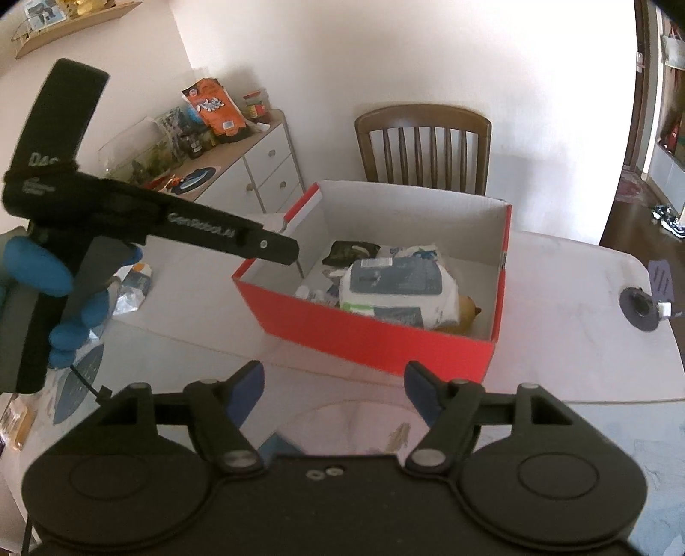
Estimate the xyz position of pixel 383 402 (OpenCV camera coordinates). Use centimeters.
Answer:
(5.1, 11.8, 32.5)

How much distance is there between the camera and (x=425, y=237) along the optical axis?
439 mm

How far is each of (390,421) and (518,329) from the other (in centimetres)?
19.3

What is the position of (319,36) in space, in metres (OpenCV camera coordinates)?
(-0.053, -0.836, 0.793)

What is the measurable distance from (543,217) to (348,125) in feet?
2.71

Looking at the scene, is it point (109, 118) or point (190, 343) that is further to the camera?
point (109, 118)

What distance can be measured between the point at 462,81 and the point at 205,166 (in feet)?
2.78

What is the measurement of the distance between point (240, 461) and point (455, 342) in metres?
0.22

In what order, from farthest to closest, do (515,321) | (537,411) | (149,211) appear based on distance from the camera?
(515,321) > (149,211) > (537,411)

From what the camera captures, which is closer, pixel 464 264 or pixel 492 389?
pixel 492 389

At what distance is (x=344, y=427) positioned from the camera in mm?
315

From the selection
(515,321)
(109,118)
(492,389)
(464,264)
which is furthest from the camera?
(109,118)

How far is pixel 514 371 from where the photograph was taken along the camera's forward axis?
0.31 meters

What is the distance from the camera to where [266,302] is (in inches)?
13.43

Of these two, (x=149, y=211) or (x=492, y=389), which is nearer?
(x=149, y=211)

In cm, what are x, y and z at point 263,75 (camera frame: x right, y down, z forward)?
(-26.4, -79.4, 94.9)

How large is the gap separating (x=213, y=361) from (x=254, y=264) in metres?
0.15

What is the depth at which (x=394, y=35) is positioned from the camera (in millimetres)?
733

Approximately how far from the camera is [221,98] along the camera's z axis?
83.1cm

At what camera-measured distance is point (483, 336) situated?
347mm

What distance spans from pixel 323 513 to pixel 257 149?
106.5cm

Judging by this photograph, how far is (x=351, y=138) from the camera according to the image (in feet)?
3.53

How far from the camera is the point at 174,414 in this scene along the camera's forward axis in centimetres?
7.9
